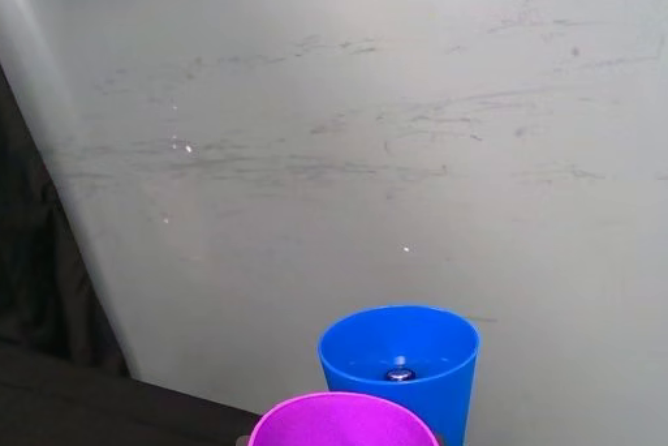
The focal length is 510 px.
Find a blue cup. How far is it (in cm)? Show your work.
Location: (403, 355)
Edges: (343, 318), (469, 401)
Apparent span = sqrt((469 - 343)**2 + (401 - 318)**2) = 151 px
Actual span ~ 6.3 cm
Depth = focal length * actual span / apparent span = 510 * 6.3 / 151 = 21.3 cm
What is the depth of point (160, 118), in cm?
75.6
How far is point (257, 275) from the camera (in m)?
0.800
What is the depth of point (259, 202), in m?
0.734
